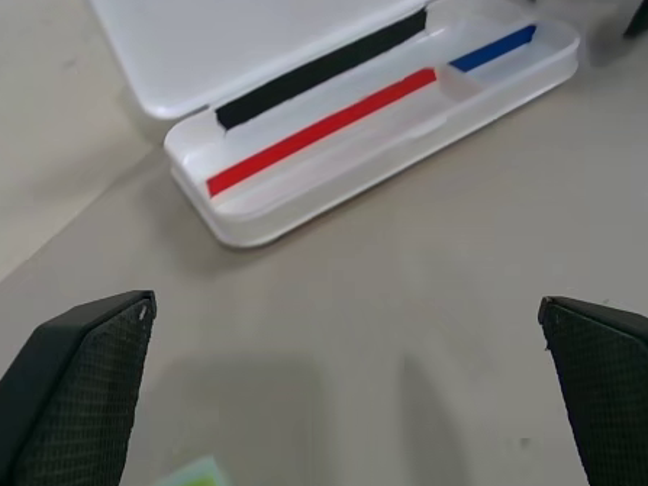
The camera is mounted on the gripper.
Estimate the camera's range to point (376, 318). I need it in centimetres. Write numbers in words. Nineteen centimetres.
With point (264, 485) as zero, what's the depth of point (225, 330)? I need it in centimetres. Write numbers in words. Four centimetres.
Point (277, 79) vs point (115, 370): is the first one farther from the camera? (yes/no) Yes.
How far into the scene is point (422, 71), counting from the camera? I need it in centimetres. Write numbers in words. Twenty-nine centimetres.
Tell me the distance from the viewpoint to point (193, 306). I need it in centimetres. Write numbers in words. Twenty-two centimetres.
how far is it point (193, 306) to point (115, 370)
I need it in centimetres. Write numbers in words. Thirteen centimetres.
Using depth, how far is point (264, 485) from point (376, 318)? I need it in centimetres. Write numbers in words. Seven centimetres.
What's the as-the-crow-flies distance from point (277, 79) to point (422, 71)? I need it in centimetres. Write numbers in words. Seven centimetres.
